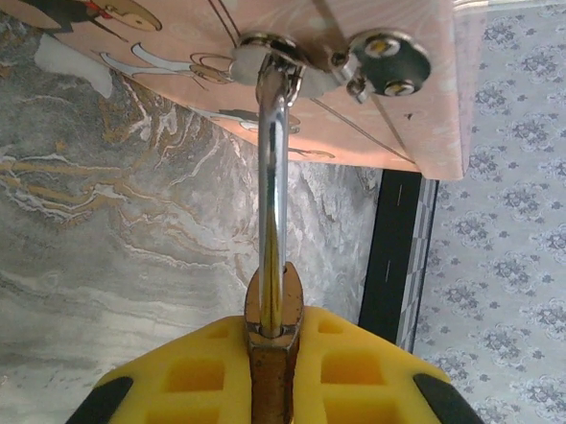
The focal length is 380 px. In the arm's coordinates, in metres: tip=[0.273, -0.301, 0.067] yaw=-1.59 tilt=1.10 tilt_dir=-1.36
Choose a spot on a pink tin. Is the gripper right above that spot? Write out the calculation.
Pink tin: at (144, 8)
Going straight down, the gripper lands at: (122, 289)
Error right in the image ~ -0.021 m, ignoring height (the point only appears right of the landing spot because of the viewpoint)
Error up in the image ~ 0.072 m
Image right, in the arm's axes = (cos(yaw), sin(yaw)) = (cos(-1.59), sin(-1.59)) = (-0.019, -1.000)
Image up, in the arm's axes = (-sin(yaw), cos(yaw)) = (1.000, -0.019)
Move = error right * image right + error up * image up = -0.021 * (-0.019, -1.000) + 0.072 * (1.000, -0.019) = (0.072, 0.020) m
New position = tip + move = (0.273, -0.301) + (0.072, 0.020) = (0.345, -0.281) m
Length of the move = sqrt(0.072**2 + 0.020**2) = 0.075 m
Lined up (within 0.02 m)? 0.075 >= 0.02, so no
